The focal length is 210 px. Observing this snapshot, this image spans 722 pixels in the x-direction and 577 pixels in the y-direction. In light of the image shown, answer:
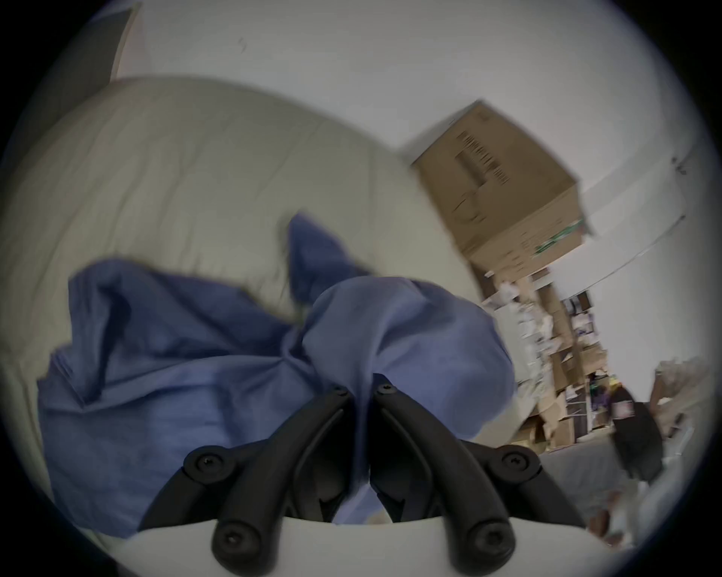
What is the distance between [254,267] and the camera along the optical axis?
0.780 ft

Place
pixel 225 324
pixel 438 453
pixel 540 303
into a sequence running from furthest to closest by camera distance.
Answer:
1. pixel 540 303
2. pixel 225 324
3. pixel 438 453

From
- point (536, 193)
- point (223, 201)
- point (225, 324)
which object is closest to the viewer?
point (225, 324)

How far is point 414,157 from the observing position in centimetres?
90.6

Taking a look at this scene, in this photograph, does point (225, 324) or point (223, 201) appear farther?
point (223, 201)

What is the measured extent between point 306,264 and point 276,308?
68 millimetres

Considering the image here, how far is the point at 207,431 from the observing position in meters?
0.13

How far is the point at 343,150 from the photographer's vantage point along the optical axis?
1.713 ft

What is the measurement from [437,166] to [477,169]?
0.687 feet

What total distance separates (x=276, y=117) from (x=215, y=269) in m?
0.50

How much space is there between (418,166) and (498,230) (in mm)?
537

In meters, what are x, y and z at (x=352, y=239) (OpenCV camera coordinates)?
(-0.015, -0.087, 0.365)

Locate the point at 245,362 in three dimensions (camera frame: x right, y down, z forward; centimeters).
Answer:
(-10.5, 6.6, 16.8)

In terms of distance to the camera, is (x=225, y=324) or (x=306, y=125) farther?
(x=306, y=125)

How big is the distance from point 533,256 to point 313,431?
0.98 m

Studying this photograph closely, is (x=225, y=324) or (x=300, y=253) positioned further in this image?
(x=300, y=253)

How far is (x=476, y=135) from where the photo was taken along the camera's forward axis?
0.63 metres

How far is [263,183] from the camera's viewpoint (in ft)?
0.99

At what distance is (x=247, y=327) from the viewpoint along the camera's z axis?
19.5cm

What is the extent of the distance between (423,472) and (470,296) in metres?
0.60

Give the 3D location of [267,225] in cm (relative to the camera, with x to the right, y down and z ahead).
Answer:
(-13.2, -9.0, 27.5)

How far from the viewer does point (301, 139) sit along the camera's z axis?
433 millimetres

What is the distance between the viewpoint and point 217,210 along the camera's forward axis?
9.26 inches
